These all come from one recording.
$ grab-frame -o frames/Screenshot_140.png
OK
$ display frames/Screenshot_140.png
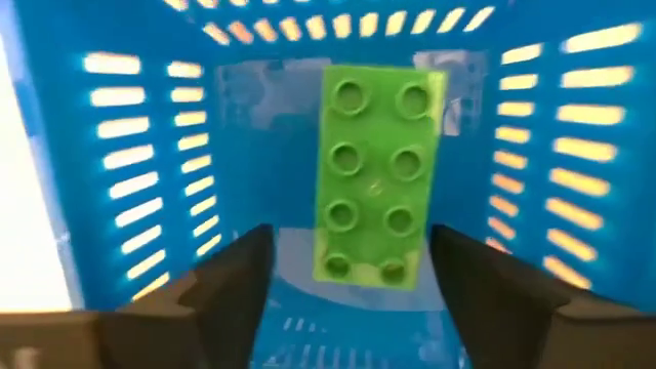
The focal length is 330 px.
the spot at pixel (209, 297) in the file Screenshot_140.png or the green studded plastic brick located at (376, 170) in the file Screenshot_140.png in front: the spot at pixel (209, 297) in the file Screenshot_140.png
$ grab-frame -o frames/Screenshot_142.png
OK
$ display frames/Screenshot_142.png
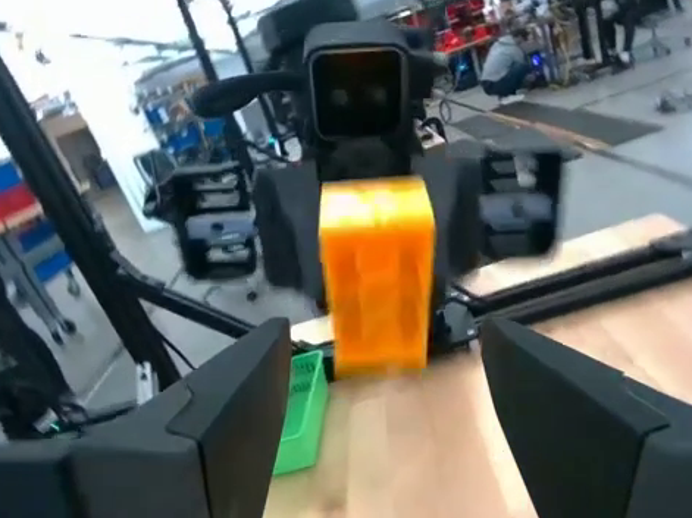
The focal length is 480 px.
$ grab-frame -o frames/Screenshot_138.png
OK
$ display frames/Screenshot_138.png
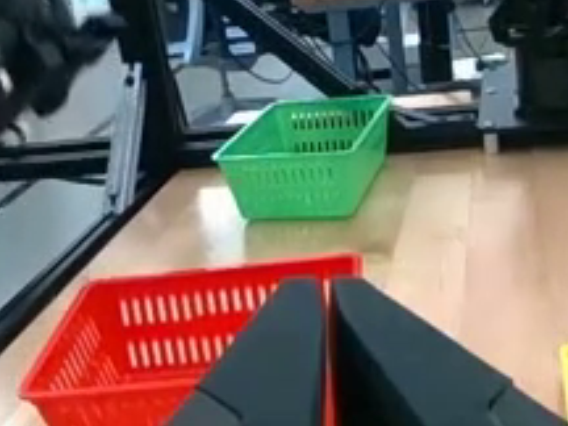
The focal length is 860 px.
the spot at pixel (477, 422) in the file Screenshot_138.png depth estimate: 2.7in
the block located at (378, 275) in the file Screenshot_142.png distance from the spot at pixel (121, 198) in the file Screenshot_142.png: 229.7in
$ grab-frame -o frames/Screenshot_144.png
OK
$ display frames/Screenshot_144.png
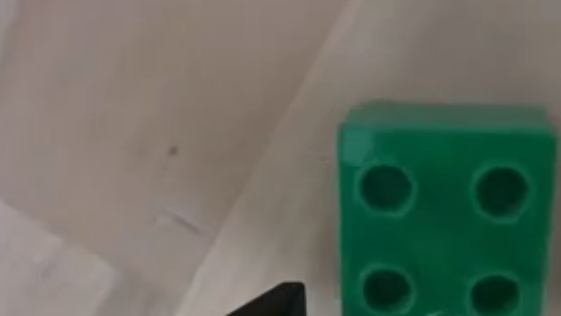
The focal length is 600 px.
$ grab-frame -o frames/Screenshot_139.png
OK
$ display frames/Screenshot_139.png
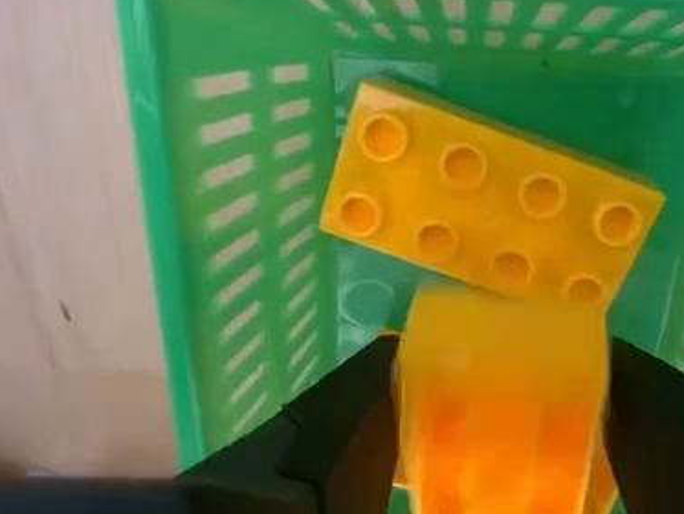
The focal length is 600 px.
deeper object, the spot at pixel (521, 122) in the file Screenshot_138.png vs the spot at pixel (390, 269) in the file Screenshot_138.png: the spot at pixel (521, 122) in the file Screenshot_138.png
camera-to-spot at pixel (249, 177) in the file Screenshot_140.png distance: 6.3in
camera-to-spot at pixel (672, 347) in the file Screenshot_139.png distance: 5.8in
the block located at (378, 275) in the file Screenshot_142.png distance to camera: 4.9in
